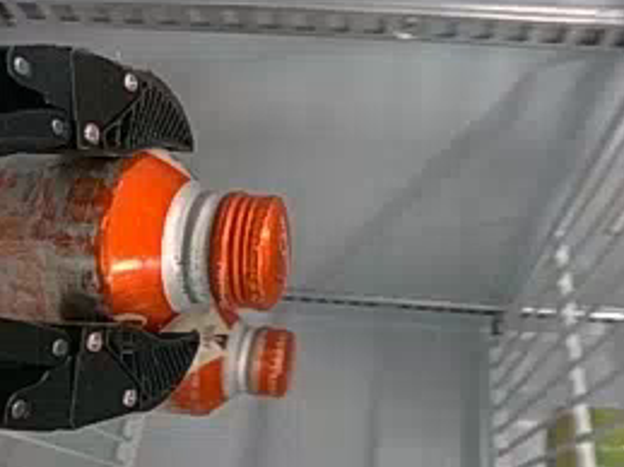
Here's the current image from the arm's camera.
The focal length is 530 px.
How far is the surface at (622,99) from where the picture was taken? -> approx. 21.9 centimetres
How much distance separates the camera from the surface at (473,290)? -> approx. 39.9 centimetres
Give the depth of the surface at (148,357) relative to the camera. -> approx. 16.6 centimetres
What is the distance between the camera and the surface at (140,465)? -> approx. 42.5 centimetres
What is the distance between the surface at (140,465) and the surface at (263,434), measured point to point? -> approx. 9.8 centimetres
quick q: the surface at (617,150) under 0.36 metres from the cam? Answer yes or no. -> yes
